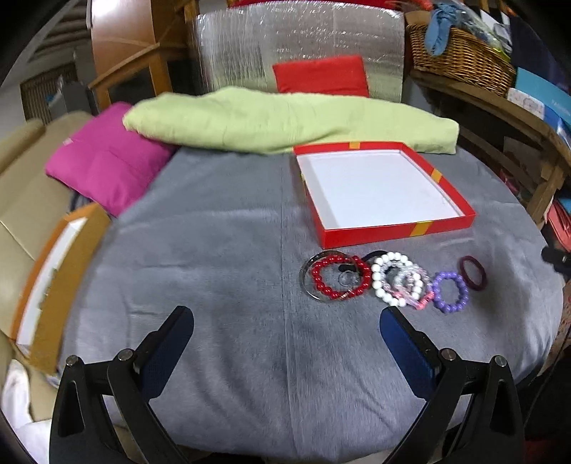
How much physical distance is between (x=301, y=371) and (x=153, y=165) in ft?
1.760

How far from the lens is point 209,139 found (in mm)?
426

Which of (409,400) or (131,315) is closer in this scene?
(409,400)

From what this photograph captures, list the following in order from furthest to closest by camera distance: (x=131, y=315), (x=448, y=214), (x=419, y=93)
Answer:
(x=419, y=93)
(x=448, y=214)
(x=131, y=315)

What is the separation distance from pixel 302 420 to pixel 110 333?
255 millimetres

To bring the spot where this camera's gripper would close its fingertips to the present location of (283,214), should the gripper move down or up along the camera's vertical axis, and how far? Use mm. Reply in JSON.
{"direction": "up", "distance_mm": 78}

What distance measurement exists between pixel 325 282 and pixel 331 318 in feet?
0.138

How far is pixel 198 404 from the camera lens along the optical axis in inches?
6.04

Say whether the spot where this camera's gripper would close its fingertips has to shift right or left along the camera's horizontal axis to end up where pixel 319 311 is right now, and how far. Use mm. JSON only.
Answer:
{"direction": "right", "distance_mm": 34}

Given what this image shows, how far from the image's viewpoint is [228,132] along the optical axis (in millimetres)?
420

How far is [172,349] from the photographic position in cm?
7.9

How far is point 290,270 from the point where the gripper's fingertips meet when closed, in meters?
0.115

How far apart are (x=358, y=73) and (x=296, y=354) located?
3.362 feet

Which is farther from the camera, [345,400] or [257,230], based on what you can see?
[257,230]

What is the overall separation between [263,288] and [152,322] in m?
0.141

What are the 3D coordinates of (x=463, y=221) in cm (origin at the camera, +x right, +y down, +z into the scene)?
(25.1, -3.2, 23.2)

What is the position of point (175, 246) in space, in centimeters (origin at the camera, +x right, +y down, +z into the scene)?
(-16.1, 0.3, 29.3)

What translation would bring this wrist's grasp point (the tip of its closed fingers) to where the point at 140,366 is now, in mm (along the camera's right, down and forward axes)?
(-50, 8, -75)

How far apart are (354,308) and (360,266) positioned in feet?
0.157

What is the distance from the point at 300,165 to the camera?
403mm

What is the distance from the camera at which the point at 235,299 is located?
22.5cm

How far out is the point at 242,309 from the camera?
21.7 cm

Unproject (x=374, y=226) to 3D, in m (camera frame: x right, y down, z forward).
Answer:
(0.102, -0.020, 0.235)

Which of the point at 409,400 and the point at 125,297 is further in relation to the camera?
the point at 125,297

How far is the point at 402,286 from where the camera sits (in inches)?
7.85

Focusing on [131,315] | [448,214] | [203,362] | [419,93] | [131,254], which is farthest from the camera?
[419,93]

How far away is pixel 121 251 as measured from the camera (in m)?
0.308
